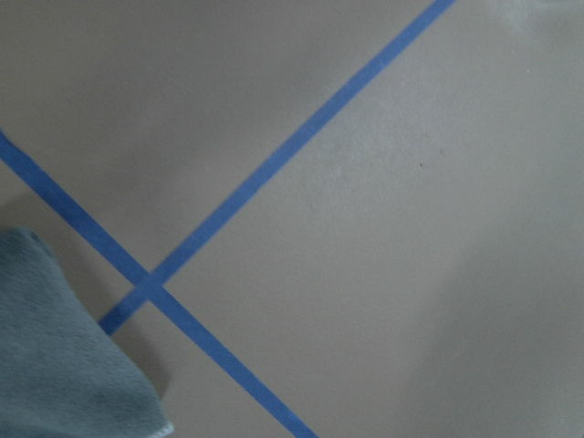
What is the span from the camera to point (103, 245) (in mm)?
222

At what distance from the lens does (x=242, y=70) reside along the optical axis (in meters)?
0.246

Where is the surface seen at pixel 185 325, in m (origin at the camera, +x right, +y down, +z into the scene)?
(-0.060, 0.059, 0.241)

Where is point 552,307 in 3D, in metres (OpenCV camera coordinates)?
(0.226, 0.075, 0.366)

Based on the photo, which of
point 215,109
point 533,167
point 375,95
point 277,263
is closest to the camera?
point 215,109

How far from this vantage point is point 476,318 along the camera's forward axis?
331 mm

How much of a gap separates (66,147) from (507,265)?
32.3 cm

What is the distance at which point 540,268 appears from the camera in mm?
357

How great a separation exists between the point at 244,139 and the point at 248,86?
31 millimetres

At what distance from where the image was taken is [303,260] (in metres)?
0.268

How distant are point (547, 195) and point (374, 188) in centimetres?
17.4

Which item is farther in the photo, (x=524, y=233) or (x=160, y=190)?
(x=524, y=233)

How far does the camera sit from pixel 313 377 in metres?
0.276

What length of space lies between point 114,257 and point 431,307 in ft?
0.720

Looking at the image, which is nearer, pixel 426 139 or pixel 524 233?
pixel 426 139

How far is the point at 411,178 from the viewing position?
0.978ft

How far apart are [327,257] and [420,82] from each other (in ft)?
0.458

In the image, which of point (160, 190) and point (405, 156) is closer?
point (160, 190)

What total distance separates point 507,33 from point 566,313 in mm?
244

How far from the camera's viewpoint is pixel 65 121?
21.2cm

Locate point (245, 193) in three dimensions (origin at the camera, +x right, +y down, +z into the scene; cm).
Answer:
(-2.7, -1.6, 25.1)

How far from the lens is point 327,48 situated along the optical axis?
10.48 inches

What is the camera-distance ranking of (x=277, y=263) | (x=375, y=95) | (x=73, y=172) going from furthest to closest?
(x=375, y=95), (x=277, y=263), (x=73, y=172)
